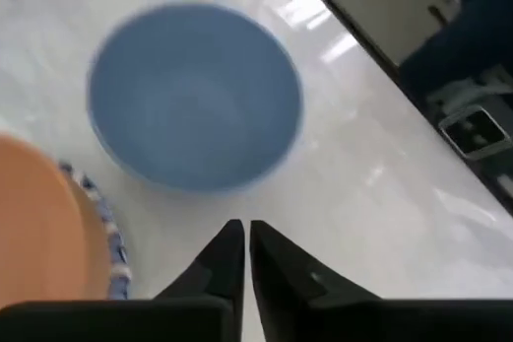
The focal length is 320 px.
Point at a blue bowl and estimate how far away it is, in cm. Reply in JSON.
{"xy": [195, 94], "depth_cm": 28.3}
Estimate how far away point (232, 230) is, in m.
0.097
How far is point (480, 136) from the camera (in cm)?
30.2
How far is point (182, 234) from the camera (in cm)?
26.0
